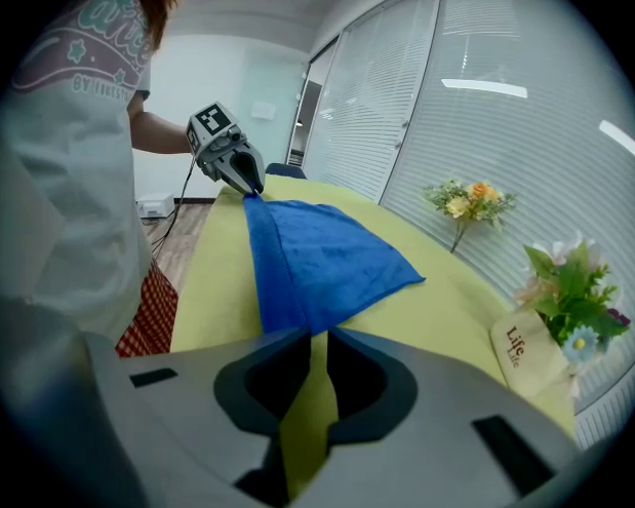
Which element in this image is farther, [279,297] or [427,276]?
[427,276]

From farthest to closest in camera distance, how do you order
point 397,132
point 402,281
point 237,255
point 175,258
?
point 175,258 > point 397,132 > point 402,281 > point 237,255

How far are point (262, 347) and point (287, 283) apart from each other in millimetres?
76

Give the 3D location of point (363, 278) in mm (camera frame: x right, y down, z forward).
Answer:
(55, 29, 179)

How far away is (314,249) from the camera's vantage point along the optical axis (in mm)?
202

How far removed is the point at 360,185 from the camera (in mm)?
771

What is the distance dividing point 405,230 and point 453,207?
151 millimetres

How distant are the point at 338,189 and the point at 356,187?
0.583 feet

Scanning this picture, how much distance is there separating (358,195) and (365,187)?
3.31 inches

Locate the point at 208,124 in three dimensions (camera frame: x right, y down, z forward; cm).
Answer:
(-19.2, -22.7, 19.0)

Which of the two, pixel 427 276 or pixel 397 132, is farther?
pixel 397 132

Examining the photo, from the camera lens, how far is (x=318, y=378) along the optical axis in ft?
0.285

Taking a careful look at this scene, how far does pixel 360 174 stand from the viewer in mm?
765

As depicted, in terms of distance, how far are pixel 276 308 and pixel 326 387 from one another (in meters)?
0.074

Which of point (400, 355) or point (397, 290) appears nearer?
point (400, 355)

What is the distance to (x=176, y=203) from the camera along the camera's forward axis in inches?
72.32

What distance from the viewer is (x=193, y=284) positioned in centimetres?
11.5

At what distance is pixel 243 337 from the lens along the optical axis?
0.096 metres

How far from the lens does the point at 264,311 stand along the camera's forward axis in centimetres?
12.2

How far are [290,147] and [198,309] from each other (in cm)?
252.4

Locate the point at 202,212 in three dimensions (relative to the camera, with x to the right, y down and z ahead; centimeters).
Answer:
(-158.3, -56.0, 180.7)

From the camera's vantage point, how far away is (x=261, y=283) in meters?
0.136

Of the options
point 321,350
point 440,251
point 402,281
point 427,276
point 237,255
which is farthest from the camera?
point 440,251
